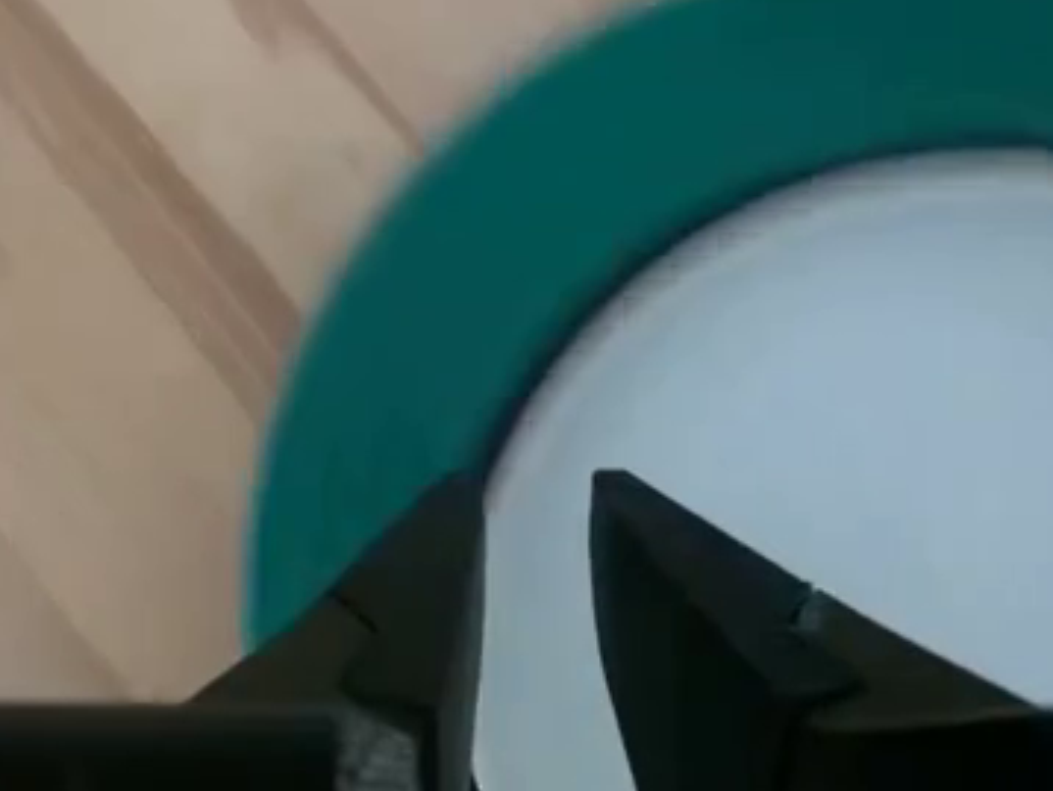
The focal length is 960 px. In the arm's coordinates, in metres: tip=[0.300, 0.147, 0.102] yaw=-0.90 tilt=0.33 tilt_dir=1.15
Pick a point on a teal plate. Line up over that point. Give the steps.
Teal plate: at (436, 339)
Where the gripper would land: (561, 404)
Error right in the image ≈ -0.026 m
Error up in the image ≈ 0.014 m
Image right, in the arm's axes = (cos(yaw), sin(yaw)) = (cos(-0.90), sin(-0.90)) = (0.622, -0.783)
Image up, in the arm's axes = (-sin(yaw), cos(yaw)) = (0.783, 0.622)
Move = error right · image right + error up · image up = -0.026 · (0.622, -0.783) + 0.014 · (0.783, 0.622) = (-0.005, 0.029) m
New position = tip + move = (0.300, 0.147) + (-0.005, 0.029) = (0.295, 0.176) m
Distance to move = √((-0.005)² + 0.029²) = 0.029 m
Lined up before moving (within 0.02 m)? 0.029 ≥ 0.02, so no
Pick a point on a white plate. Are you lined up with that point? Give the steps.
White plate: at (966, 457)
Where the gripper would land: (561, 404)
Error right in the image ≈ 0.084 m
Error up in the image ≈ -0.009 m
Image right, in the arm's axes = (cos(yaw), sin(yaw)) = (cos(-0.90), sin(-0.90)) = (0.622, -0.783)
Image up, in the arm's axes = (-sin(yaw), cos(yaw)) = (0.783, 0.622)
Move = error right · image right + error up · image up = 0.084 · (0.622, -0.783) + (-0.009) · (0.783, 0.622) = (0.045, -0.071) m
New position = tip + move = (0.300, 0.147) + (0.045, -0.071) = (0.345, 0.076) m
Distance to move = √(0.045² + (-0.071)²) = 0.084 m
Lined up (within 0.02 m)? 0.084 ≥ 0.02, so no
